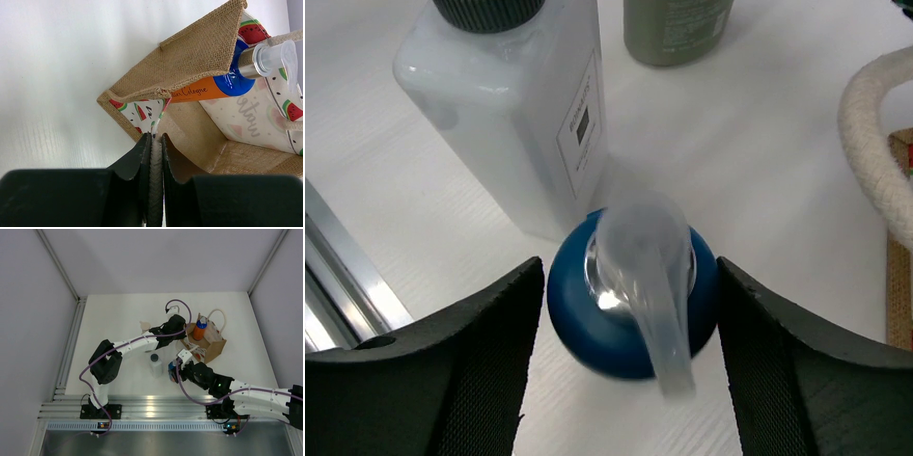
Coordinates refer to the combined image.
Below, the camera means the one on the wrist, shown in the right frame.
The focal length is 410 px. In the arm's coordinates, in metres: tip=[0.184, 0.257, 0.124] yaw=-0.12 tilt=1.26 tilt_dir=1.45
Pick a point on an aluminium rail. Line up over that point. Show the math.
Aluminium rail: pixel (337, 288)
Spot straight below the gripper: (626, 265)
Offset right in the picture ≈ -0.183 m
Offset up in the picture ≈ 0.011 m (measured in the arm's xy plane; from this camera angle, the point appears below the landing spot)
Picture right, in the arm's axes = (cos(yaw), sin(yaw)) = (cos(-0.12), sin(-0.12)) = (0.993, -0.120)
Picture up, in the arm's axes = (-sin(yaw), cos(yaw)) = (0.120, 0.993)
Move = offset right × picture right + offset up × picture up = -0.183 × (0.993, -0.120) + 0.011 × (0.120, 0.993) = (-0.180, 0.033) m
Goal = tip + move = (0.184, 0.257) + (-0.180, 0.033) = (0.004, 0.290) m
Length of the move = √((-0.180)² + 0.033²) = 0.183 m
Already lined up (within 0.02 m)? 0.183 ≥ 0.02, so no
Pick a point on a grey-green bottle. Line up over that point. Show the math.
Grey-green bottle: pixel (677, 3)
Spot straight below the gripper: (626, 265)
Offset right in the picture ≈ 0.031 m
Offset up in the picture ≈ 0.183 m
Picture right, in the arm's axes = (cos(yaw), sin(yaw)) = (cos(-0.12), sin(-0.12)) = (0.993, -0.120)
Picture up, in the arm's axes = (-sin(yaw), cos(yaw)) = (0.120, 0.993)
Move = offset right × picture right + offset up × picture up = 0.031 × (0.993, -0.120) + 0.183 × (0.120, 0.993) = (0.053, 0.178) m
Goal = tip + move = (0.184, 0.257) + (0.053, 0.178) = (0.237, 0.435) m
Length of the move = √(0.053² + 0.178²) = 0.186 m
Already lined up (within 0.02 m)? 0.186 ≥ 0.02, so no
